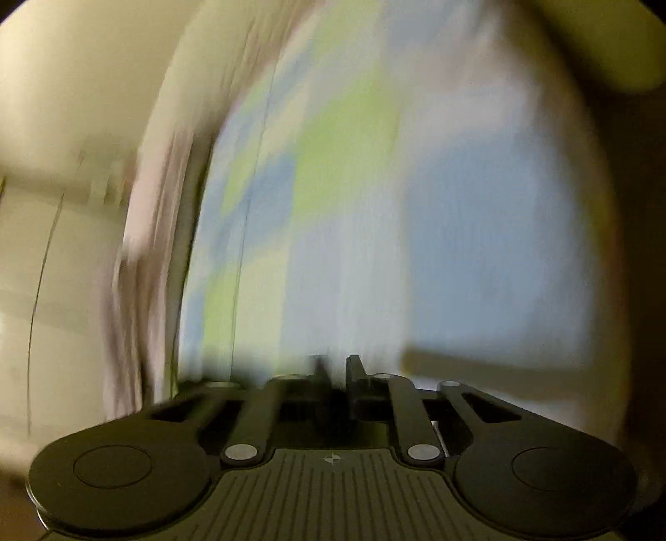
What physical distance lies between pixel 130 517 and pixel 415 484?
2.03 inches

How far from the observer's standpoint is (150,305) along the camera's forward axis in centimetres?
71.0

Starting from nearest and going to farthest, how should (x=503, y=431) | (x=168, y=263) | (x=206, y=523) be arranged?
1. (x=206, y=523)
2. (x=503, y=431)
3. (x=168, y=263)

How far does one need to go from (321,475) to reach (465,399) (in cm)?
5.0

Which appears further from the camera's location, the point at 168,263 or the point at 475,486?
the point at 168,263

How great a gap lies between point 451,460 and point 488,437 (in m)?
0.01

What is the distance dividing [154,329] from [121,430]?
761 mm

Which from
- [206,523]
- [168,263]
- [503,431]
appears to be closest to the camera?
[206,523]

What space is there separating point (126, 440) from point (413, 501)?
62 millimetres

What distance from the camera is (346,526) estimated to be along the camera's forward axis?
0.04 metres

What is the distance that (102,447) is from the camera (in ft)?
0.16

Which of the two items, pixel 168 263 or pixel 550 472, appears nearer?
pixel 550 472

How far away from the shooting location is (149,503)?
0.04 metres

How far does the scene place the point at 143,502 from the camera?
0.04 m

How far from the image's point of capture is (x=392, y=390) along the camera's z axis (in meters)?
0.09

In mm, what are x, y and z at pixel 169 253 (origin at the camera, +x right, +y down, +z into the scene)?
(-417, -96, 751)

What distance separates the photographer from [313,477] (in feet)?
0.17

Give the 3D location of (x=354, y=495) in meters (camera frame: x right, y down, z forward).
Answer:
(0.006, 0.037, 0.046)

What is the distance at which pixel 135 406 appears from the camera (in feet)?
2.23

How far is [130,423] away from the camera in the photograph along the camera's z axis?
2.33 inches

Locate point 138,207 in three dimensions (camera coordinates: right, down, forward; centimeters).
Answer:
(-51.1, -22.7, 71.4)
